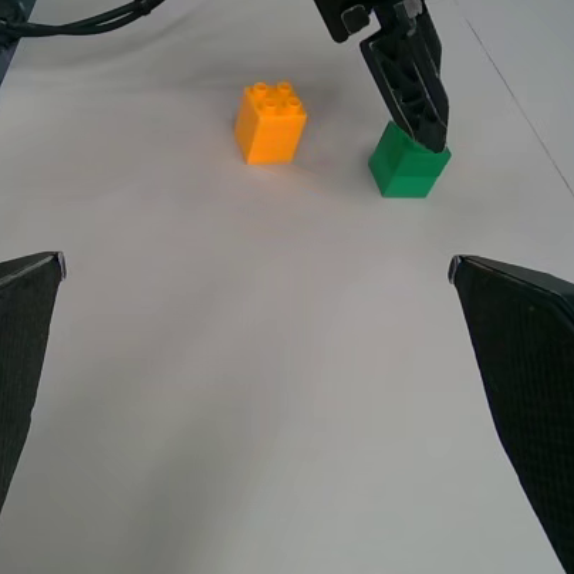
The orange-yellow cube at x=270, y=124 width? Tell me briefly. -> About 4.4 centimeters across.
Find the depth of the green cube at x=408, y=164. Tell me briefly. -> Close to 33.2 centimeters.
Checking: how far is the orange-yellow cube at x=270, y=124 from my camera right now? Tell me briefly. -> 32.7 centimeters or so.
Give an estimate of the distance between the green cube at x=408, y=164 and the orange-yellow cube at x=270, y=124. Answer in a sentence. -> I get 8.5 centimeters.
